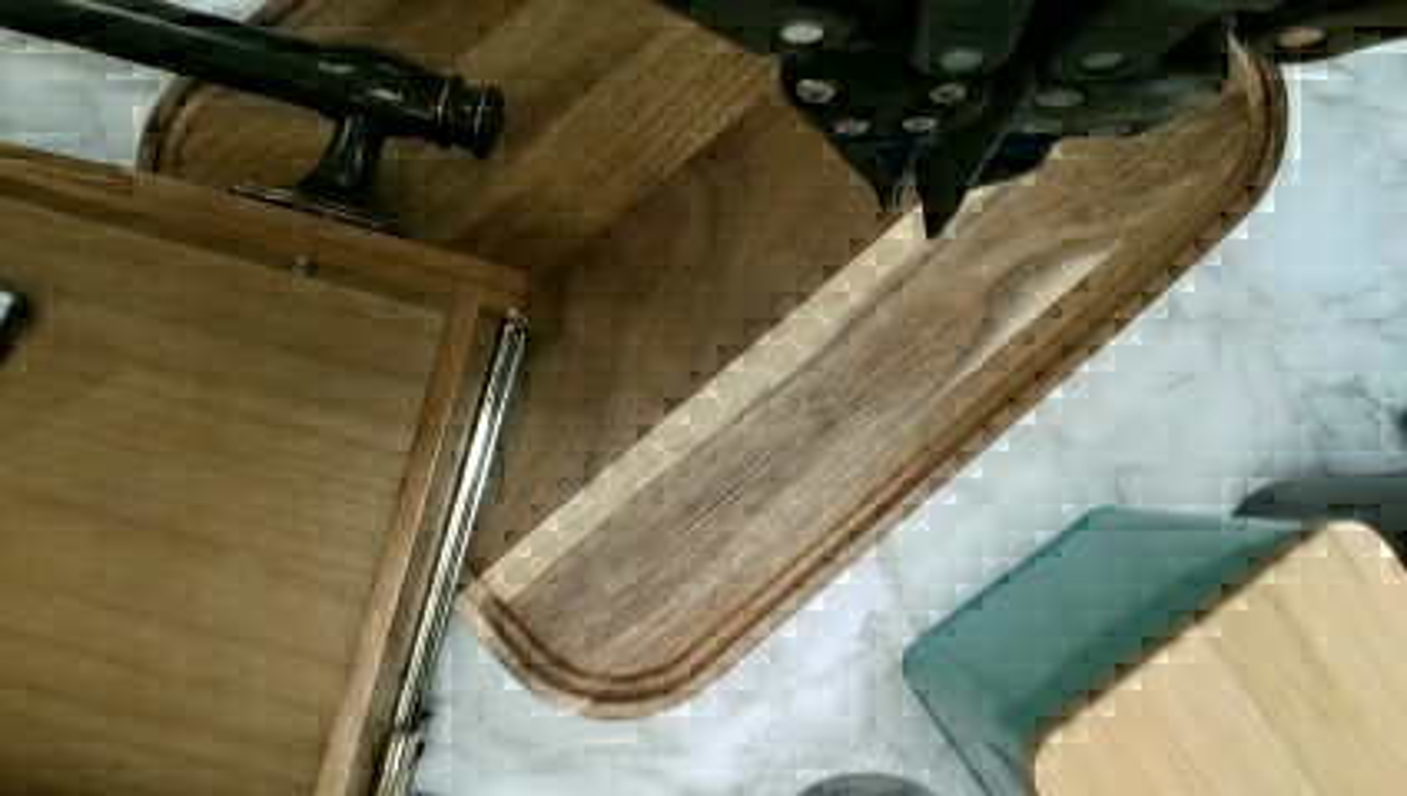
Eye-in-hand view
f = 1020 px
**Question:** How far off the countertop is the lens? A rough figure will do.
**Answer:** 40 cm.

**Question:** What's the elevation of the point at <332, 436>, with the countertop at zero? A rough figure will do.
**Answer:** 2 cm.

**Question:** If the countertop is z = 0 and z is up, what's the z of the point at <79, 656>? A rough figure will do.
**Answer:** 2 cm.

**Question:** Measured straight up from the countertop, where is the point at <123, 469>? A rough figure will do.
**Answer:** 2 cm.

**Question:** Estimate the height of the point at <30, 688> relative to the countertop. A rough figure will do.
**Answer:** 2 cm.

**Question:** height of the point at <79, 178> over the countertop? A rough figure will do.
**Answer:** 10 cm.

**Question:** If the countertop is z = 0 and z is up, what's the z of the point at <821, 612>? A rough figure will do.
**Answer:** 0 cm.

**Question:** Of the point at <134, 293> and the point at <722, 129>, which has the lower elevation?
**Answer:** The point at <722, 129>.

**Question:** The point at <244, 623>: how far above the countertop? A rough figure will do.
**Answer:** 2 cm.

